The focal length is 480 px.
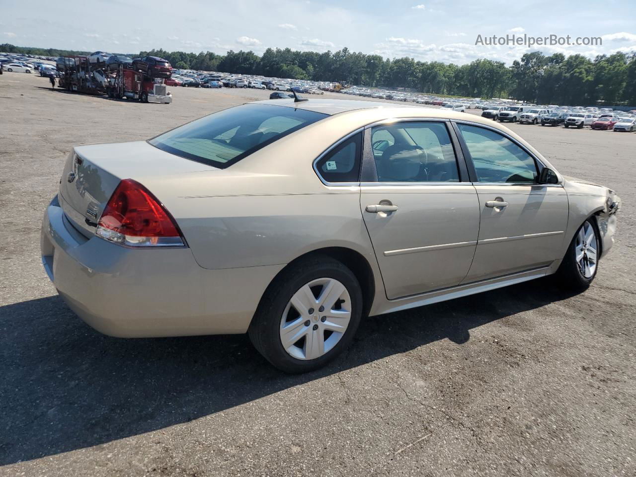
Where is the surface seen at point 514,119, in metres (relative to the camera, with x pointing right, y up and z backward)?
(19.78, 12.03, -48.59)

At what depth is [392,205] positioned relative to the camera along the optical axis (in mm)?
3020

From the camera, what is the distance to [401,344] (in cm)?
344

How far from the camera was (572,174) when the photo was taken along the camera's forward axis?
492 inches

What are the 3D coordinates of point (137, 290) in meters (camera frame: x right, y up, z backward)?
(-0.86, -0.25, -2.32)

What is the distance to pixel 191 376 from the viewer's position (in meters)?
2.84

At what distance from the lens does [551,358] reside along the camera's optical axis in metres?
3.40

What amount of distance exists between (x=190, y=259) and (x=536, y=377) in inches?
91.9

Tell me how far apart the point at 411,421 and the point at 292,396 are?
67cm

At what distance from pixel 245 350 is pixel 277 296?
2.33 ft

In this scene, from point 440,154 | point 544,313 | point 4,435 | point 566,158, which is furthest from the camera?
point 566,158

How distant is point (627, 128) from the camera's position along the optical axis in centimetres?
4475

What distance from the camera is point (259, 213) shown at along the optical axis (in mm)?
2525

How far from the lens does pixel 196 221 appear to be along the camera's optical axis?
2.37m

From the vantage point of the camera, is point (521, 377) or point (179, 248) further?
point (521, 377)

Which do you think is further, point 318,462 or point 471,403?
point 471,403

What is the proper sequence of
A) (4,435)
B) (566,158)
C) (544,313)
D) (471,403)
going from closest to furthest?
(4,435) → (471,403) → (544,313) → (566,158)

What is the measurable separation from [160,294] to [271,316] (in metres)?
0.61

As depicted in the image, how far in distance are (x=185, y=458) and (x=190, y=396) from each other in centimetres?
47

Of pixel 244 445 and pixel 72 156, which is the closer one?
pixel 244 445

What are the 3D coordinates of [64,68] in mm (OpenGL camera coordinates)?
(-18752, 12581, -35688)

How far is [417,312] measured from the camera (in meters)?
4.02

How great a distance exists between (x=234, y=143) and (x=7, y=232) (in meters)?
3.29
